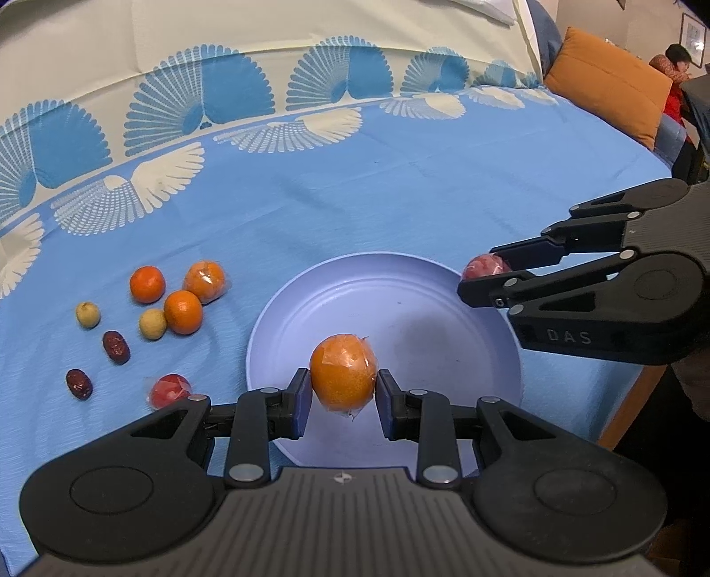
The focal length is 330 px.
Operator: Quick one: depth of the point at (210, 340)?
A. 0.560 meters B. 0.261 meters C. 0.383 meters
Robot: B
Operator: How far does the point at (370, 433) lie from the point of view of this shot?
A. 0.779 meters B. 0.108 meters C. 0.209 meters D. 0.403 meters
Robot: C
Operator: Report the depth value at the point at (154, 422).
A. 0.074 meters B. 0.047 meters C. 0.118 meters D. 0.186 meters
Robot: A
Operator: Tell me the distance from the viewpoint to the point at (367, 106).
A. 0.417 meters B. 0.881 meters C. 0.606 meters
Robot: C
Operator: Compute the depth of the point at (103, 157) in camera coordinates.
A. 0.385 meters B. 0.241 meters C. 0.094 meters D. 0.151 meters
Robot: A
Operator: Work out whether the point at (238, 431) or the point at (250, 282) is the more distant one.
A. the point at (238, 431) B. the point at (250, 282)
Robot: B
